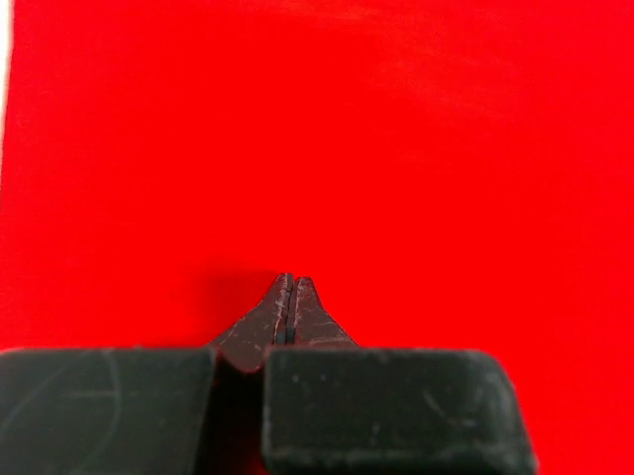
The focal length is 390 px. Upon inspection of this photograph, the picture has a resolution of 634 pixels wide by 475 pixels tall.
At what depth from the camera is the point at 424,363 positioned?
0.03 metres

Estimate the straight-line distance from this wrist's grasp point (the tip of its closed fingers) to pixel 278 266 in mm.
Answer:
16

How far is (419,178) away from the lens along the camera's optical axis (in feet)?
0.55

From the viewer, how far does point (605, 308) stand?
167mm

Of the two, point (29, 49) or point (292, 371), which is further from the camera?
point (29, 49)

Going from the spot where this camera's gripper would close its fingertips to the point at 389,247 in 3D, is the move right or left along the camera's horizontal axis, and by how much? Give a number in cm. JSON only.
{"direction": "right", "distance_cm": 3.9}

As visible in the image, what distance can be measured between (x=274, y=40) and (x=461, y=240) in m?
0.12

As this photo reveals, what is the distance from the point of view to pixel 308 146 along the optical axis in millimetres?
165

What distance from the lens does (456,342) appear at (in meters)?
0.16

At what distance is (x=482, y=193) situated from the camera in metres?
0.17

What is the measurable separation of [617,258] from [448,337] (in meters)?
0.08

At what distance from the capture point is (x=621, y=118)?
170mm

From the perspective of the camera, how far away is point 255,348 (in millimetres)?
79

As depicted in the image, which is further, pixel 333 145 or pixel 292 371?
pixel 333 145

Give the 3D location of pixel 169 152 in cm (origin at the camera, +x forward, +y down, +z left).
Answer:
(16.3, -3.7, 5.9)

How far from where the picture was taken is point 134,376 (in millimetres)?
33

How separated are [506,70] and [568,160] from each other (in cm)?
4.8

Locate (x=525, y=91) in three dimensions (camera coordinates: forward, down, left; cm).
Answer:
(16.9, -6.6, -9.5)

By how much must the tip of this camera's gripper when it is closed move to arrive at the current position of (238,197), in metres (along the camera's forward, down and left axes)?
(0.013, -0.035, 0.024)

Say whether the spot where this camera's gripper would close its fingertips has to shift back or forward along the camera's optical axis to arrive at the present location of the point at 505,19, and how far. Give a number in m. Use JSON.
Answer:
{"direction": "forward", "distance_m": 0.021}

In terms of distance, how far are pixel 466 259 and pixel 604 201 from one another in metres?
0.07

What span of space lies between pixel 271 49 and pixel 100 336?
14.0 cm

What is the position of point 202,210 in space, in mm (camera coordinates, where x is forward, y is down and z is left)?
(162, -13, 44)

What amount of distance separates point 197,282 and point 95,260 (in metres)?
0.04

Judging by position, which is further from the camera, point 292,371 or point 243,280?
point 243,280
